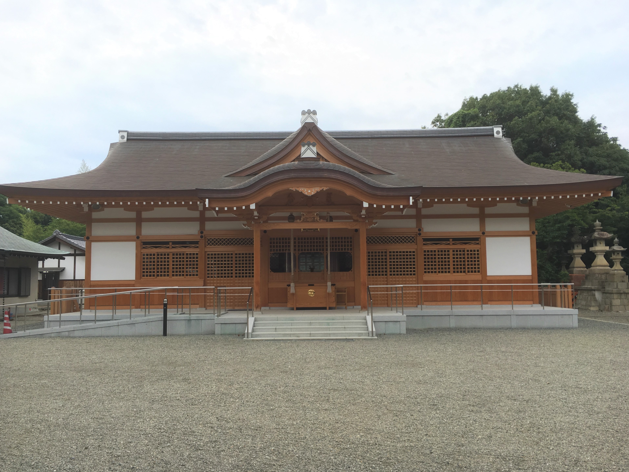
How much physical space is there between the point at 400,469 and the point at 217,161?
12.6 meters

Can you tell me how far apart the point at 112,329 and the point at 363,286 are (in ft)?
20.3

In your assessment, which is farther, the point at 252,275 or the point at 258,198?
the point at 252,275

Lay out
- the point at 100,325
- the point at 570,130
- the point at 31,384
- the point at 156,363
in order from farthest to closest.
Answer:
1. the point at 570,130
2. the point at 100,325
3. the point at 156,363
4. the point at 31,384

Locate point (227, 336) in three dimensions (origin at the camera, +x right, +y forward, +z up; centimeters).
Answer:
(-200, 1008, -229)

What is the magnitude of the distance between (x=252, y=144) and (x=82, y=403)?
38.9ft

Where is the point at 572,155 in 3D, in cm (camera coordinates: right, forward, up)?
(1532, 2631, 479)

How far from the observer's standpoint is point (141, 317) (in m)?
10.9

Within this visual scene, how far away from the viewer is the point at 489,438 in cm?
398

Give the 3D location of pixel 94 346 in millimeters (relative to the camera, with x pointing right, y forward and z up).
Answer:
(-4464, 8942, -2251)

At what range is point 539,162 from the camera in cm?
2706

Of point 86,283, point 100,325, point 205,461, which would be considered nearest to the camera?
point 205,461

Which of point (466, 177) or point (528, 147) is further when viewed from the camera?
point (528, 147)

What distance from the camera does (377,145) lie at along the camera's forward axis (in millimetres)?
15762

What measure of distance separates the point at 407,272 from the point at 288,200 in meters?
3.97

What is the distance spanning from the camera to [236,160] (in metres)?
14.6

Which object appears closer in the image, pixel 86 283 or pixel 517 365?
pixel 517 365

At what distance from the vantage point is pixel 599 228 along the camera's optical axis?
763 inches

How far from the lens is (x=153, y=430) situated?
4233 mm

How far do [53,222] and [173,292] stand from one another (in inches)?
1379

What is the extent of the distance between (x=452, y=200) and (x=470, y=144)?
14.0 ft

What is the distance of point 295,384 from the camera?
19.2 feet

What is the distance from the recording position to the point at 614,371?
21.4 feet
